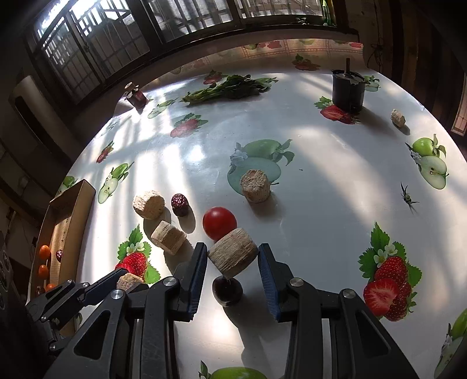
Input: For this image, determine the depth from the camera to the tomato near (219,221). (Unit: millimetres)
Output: ~150 millimetres
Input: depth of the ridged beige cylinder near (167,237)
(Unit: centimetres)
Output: ~15.2 centimetres
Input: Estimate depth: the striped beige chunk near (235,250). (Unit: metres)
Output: ~0.109 metres
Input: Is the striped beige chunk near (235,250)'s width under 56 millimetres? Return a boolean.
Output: true
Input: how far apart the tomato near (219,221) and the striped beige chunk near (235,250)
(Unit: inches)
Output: ~1.8 inches
